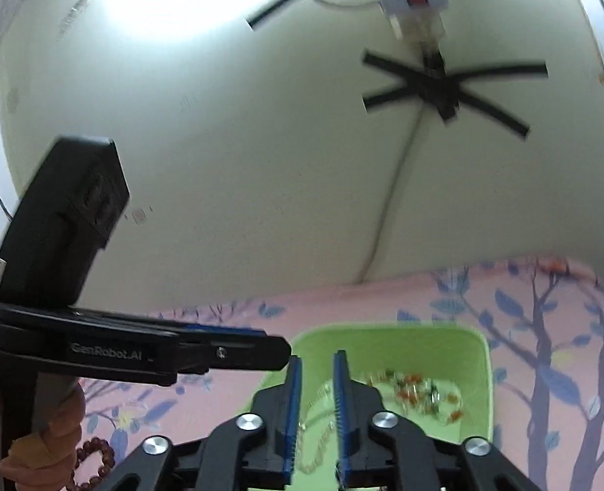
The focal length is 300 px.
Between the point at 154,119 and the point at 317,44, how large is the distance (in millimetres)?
267

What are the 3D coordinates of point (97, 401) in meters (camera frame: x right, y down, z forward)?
(-0.331, 0.231, 0.349)

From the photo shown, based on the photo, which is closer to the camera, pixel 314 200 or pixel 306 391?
pixel 306 391

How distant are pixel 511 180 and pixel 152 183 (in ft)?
1.708

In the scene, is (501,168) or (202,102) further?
(202,102)

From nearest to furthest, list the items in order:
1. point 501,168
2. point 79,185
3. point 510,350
point 79,185 → point 510,350 → point 501,168

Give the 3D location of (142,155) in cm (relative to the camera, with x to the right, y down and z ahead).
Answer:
(-26.1, -15.7, 43.5)

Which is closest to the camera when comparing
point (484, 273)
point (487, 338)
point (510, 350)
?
point (510, 350)

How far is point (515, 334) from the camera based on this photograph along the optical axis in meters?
0.237

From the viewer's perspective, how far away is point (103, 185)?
4.90 inches

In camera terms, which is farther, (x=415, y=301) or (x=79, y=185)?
(x=415, y=301)

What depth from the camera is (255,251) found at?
44.9 centimetres

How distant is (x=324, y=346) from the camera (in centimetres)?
26.9

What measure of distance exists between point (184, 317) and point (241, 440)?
0.525 meters

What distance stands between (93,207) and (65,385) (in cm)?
8.6

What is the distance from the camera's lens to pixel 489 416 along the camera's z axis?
124 millimetres

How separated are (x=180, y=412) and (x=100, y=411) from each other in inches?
6.80

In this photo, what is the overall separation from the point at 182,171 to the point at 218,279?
0.190 meters

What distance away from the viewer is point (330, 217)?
1.280 ft

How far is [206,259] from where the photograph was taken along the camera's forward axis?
0.487 m

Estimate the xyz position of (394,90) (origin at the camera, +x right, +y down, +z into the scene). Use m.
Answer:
(0.100, -0.178, 0.297)

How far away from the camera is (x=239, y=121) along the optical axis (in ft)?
1.213

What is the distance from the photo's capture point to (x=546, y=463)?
4.25 inches
